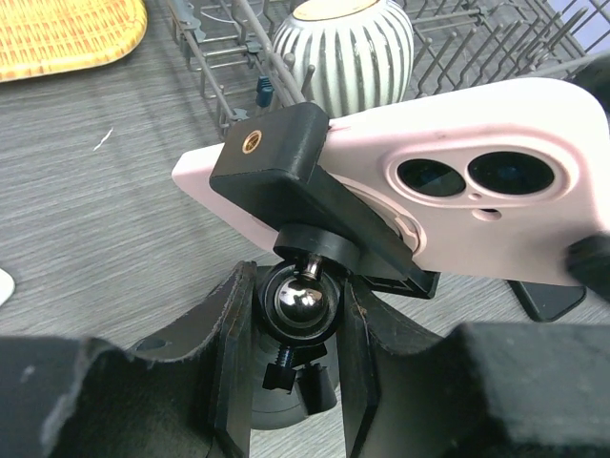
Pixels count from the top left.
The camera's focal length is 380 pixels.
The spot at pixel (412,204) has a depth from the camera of 103 mm.
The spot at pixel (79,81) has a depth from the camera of 310 mm.
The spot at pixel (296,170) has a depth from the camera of 89 mm.
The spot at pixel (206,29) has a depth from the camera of 344 mm.
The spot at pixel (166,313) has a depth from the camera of 266 mm.
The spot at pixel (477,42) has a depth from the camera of 480 mm.
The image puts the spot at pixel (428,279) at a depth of 141 mm.
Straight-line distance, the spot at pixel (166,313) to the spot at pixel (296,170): 215 mm.
